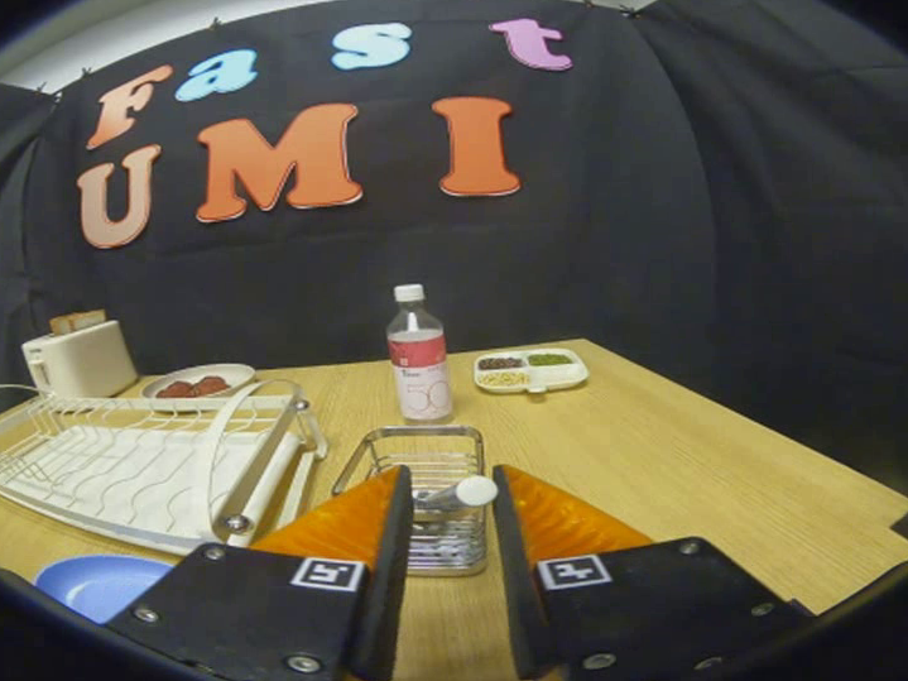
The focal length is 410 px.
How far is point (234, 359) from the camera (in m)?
0.778
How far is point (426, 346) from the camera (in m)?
0.449
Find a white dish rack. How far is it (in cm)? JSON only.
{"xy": [150, 469], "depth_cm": 34.7}
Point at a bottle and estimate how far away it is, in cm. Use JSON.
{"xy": [413, 330], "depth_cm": 45.0}
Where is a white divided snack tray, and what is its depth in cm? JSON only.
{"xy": [525, 378], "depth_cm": 59.3}
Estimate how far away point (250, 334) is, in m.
0.770
